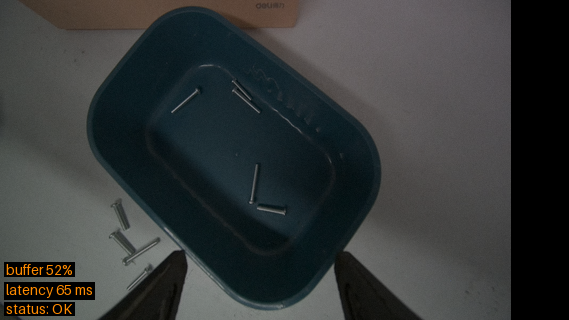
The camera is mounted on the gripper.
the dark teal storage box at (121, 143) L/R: left
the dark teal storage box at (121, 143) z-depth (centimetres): 18.3
